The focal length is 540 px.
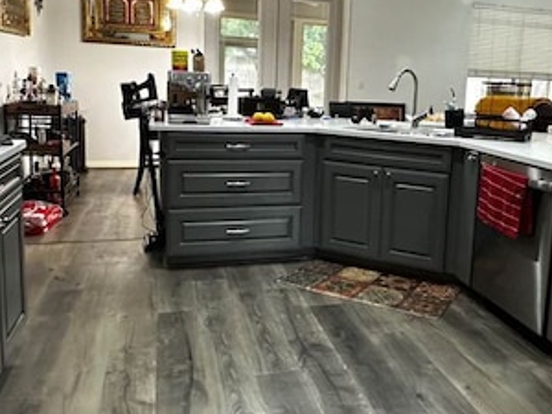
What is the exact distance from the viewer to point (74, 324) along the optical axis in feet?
9.03

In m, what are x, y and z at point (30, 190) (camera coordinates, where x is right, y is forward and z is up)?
(-1.95, 4.73, 0.16)

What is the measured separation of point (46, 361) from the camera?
243 cm

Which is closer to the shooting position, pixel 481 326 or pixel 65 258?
pixel 481 326

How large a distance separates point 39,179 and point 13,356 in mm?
2543

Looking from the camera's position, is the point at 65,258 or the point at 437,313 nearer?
the point at 437,313

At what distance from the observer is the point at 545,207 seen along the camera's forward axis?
2.24 metres

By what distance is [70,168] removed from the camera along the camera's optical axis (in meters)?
5.54

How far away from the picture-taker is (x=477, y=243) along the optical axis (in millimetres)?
2824

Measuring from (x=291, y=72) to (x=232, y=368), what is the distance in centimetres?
517

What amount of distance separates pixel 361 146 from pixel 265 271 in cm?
97

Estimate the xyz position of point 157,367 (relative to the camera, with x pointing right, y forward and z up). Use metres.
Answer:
(-0.46, 2.37, -0.64)

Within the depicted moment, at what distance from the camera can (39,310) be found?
2.91 metres

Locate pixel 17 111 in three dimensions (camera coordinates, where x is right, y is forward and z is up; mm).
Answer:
(-1944, 4439, 754)

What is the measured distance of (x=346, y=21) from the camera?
6.80 metres

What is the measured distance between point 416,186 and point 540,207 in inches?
34.9

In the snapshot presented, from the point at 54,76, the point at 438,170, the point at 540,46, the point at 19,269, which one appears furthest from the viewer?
the point at 540,46

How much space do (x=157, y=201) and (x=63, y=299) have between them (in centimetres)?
110

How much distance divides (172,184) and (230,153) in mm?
387

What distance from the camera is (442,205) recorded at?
3.03m

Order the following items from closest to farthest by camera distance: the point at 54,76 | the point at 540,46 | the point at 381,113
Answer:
1. the point at 381,113
2. the point at 54,76
3. the point at 540,46

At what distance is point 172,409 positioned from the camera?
2.08m

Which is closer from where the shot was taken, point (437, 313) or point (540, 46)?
point (437, 313)
